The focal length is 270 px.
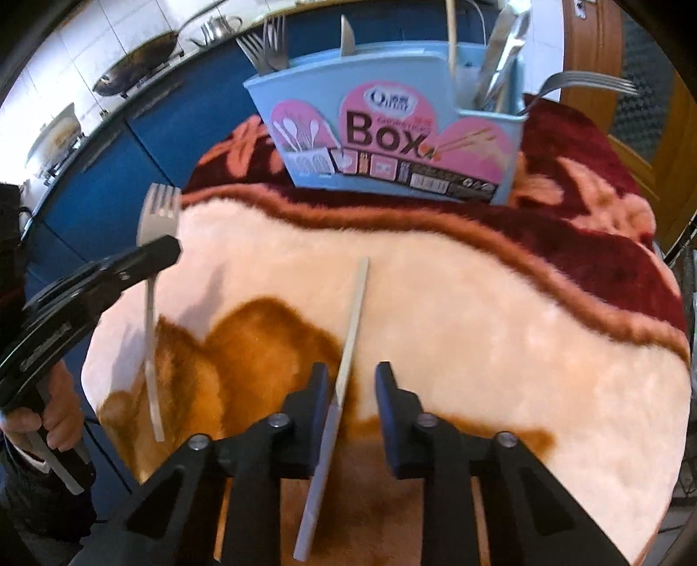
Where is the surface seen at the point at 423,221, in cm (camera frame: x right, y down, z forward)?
(4.9, -5.4, 16.7)

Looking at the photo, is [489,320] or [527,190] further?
[527,190]

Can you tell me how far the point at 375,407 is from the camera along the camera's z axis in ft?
0.401

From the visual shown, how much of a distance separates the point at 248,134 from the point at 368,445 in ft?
1.339

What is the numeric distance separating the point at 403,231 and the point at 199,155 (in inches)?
27.26

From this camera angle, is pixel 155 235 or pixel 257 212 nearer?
pixel 155 235

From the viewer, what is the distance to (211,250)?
0.206 m

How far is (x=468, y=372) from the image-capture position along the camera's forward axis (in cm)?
11.9

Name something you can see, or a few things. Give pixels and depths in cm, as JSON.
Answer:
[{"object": "pale chopstick", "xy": [355, 314], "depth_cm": 14.4}, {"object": "box", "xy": [305, 79], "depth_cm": 12.1}]

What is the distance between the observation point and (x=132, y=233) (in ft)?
1.894

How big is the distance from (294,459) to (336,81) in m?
0.184

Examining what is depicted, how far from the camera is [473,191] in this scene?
162 mm

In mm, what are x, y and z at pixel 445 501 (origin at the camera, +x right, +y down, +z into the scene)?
(23, 47, 47)

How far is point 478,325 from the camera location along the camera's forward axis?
12.8 cm

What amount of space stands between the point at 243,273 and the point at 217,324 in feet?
0.136

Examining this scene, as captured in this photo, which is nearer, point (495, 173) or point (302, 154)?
point (495, 173)

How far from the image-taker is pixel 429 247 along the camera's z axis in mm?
156

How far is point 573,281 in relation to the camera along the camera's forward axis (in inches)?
4.79
